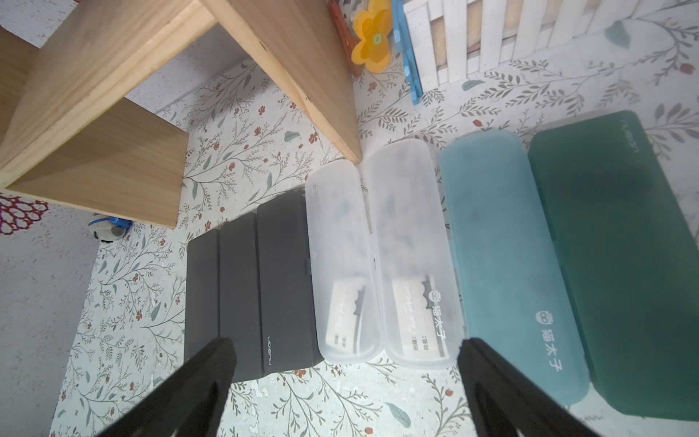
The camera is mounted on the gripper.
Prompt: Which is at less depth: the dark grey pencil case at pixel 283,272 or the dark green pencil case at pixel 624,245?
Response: The dark green pencil case

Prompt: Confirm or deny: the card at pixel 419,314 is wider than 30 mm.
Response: Yes

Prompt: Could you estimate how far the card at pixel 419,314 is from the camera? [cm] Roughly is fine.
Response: Roughly 24 cm

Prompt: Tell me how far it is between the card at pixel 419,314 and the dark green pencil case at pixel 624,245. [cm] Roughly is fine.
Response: Roughly 16 cm

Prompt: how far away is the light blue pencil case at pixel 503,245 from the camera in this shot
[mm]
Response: Roughly 223 mm

